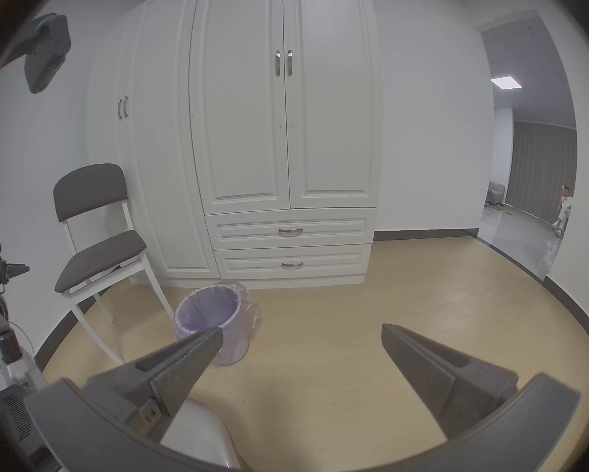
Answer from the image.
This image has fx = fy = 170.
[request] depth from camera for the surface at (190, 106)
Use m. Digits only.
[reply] 0.551
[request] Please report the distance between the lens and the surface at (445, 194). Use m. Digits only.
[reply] 1.220
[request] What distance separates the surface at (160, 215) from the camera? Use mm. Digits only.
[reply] 739
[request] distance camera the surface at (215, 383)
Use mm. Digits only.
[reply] 458
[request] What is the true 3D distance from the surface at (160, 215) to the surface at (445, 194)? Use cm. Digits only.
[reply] 209.0
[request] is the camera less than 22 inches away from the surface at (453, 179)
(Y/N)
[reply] N
